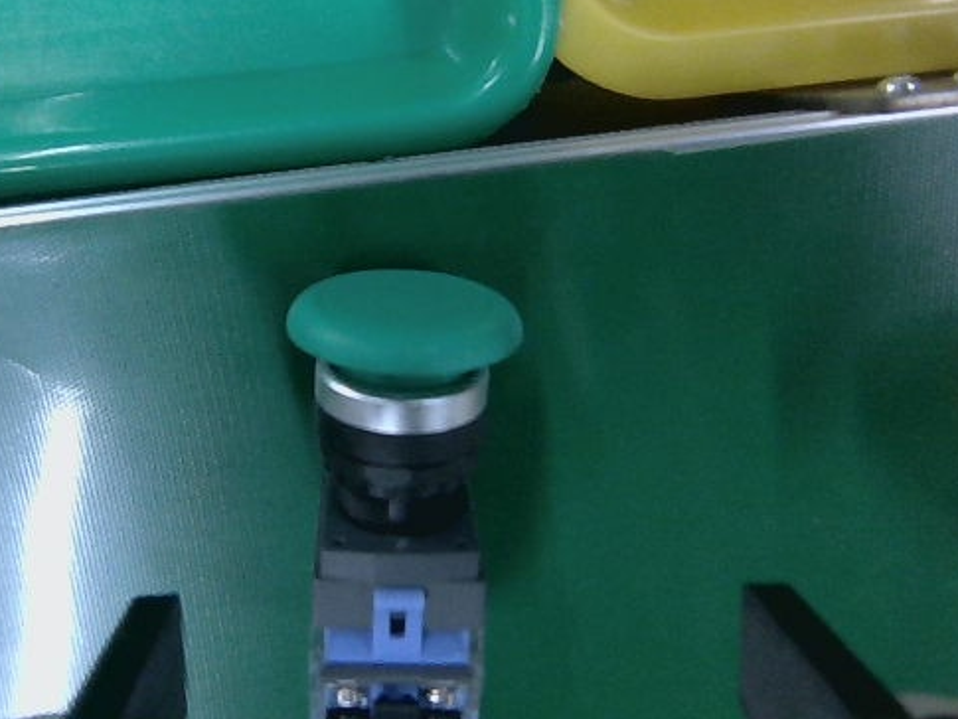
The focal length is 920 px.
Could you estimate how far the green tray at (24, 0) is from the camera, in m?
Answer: 0.219m
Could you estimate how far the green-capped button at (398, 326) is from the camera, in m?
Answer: 0.158m
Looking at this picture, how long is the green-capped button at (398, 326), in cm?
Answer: 4.2cm
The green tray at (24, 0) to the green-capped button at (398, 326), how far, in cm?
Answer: 13.0cm
